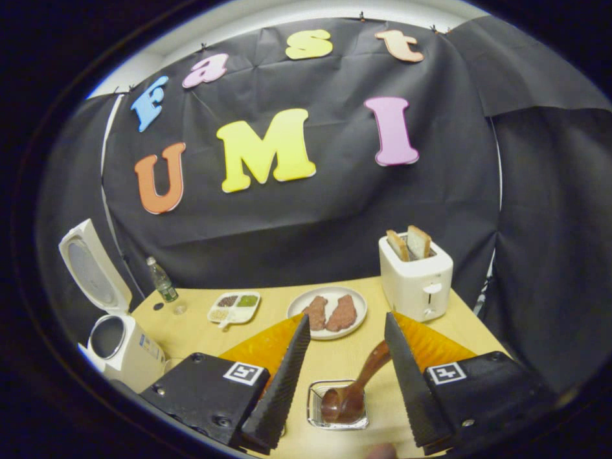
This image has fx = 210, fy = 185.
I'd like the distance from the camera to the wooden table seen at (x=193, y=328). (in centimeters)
48.7 cm
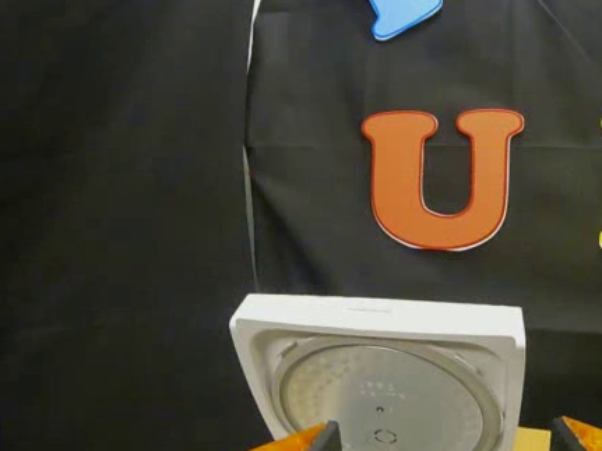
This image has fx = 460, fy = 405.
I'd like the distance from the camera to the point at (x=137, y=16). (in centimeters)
76.2 cm
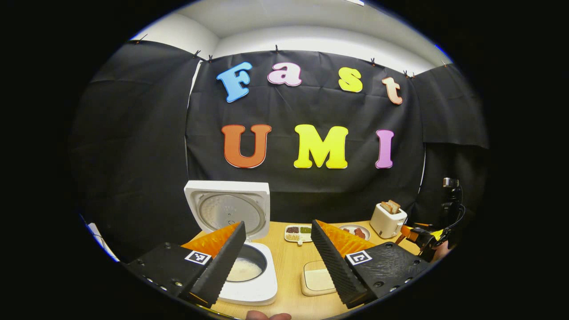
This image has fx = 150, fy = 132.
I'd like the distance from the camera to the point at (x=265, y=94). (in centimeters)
79.7 cm
